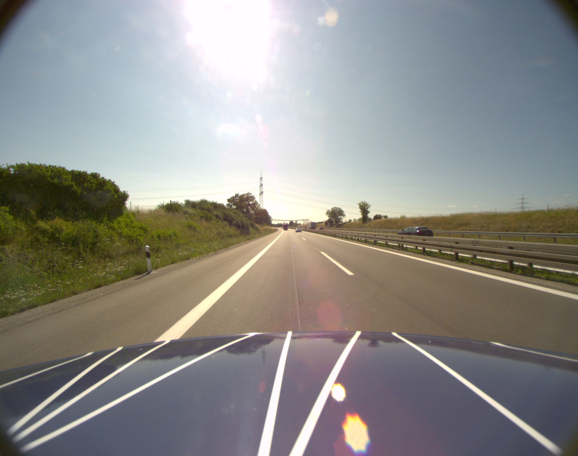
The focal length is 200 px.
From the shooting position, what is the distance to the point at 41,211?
9372 mm

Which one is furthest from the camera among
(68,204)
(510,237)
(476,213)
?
(476,213)

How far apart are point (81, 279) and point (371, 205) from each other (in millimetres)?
72741

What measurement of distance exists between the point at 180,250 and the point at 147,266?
717cm

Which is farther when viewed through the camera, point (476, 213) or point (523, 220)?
point (476, 213)

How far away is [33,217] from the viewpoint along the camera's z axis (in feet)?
27.1

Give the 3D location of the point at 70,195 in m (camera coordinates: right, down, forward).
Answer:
(-11.67, -1.86, 10.78)

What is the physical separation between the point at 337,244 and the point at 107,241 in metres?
15.8

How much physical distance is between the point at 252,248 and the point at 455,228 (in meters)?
28.6

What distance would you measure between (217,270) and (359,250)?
31.0ft

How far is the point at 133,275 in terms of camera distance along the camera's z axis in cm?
781

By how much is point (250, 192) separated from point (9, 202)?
2104 inches

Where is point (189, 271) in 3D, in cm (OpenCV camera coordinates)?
(-413, 170, 832)

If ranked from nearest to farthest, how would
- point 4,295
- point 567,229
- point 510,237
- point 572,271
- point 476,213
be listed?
point 572,271 → point 4,295 → point 567,229 → point 510,237 → point 476,213

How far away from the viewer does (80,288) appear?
244 inches

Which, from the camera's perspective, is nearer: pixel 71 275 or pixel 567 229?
pixel 71 275

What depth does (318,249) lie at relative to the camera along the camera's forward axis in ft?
49.0

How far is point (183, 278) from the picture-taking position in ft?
23.6

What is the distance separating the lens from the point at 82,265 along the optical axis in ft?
26.6

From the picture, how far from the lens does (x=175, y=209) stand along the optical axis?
23710 mm

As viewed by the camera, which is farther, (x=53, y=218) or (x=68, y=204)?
(x=68, y=204)

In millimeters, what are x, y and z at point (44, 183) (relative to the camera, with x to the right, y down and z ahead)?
(-11706, -2207, 9660)

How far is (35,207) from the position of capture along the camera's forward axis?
29.9 ft
